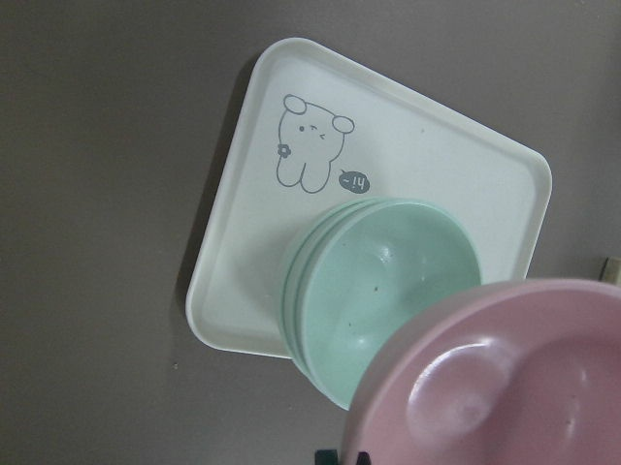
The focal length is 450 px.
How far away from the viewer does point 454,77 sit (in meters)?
0.376

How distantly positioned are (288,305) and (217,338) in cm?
8.0

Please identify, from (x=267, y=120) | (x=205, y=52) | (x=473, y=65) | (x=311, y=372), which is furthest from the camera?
(x=473, y=65)

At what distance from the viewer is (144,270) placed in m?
0.294

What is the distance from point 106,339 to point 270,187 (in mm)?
147

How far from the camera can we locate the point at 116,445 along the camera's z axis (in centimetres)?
30.3

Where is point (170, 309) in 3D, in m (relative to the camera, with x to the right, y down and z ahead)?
(-0.095, 0.050, 0.305)

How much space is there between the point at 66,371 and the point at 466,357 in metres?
0.239

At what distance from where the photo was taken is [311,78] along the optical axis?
0.321 meters

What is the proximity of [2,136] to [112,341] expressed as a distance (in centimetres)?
13.8

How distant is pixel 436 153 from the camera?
0.378m

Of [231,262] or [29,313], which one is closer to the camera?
[29,313]

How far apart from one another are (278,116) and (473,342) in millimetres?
197

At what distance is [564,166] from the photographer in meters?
0.450

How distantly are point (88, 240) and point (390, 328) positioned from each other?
21.5 centimetres

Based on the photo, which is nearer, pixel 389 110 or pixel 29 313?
pixel 29 313

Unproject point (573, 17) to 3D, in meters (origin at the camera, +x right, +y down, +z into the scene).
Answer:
(0.249, -0.206, 0.425)

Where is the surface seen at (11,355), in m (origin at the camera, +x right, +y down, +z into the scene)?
(-0.179, 0.072, 0.268)

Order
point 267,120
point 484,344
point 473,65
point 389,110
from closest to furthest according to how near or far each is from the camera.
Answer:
point 484,344 < point 267,120 < point 389,110 < point 473,65

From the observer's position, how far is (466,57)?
0.378 meters

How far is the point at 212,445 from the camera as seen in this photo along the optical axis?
1.091ft

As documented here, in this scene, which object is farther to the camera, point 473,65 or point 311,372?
point 473,65

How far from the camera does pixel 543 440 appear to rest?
21.3 cm
